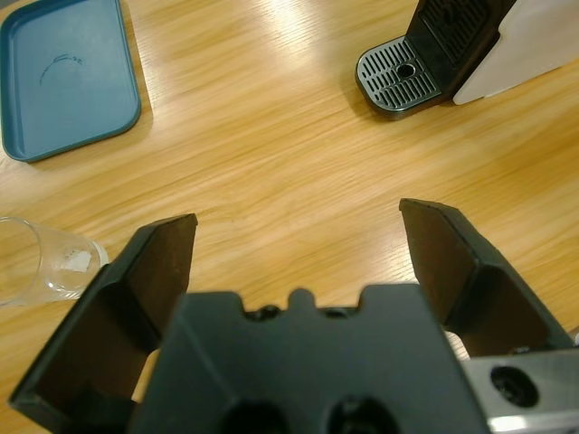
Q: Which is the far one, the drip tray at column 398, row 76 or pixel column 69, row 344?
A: The drip tray at column 398, row 76.
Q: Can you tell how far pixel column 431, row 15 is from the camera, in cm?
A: 26.1 cm.
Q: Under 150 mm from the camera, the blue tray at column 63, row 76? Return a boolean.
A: False
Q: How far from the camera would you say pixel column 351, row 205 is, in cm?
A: 29.8 cm.
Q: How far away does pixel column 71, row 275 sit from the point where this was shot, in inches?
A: 9.7 in.
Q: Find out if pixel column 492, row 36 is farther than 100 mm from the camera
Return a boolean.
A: True
